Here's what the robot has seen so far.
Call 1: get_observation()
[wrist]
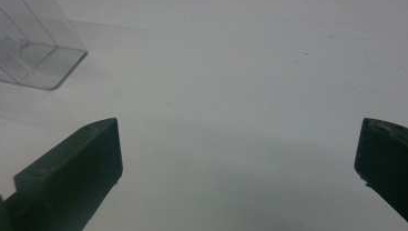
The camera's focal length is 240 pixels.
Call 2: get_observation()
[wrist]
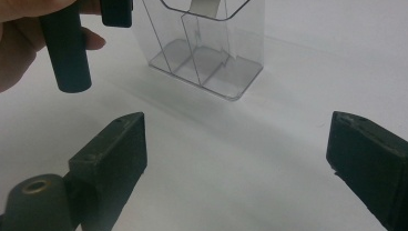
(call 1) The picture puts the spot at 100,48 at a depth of 10.3 inches.
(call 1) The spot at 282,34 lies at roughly 9.3 inches from the camera.
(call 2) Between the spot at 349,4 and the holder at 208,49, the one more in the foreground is the holder at 208,49.
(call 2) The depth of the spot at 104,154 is 2.7 inches.
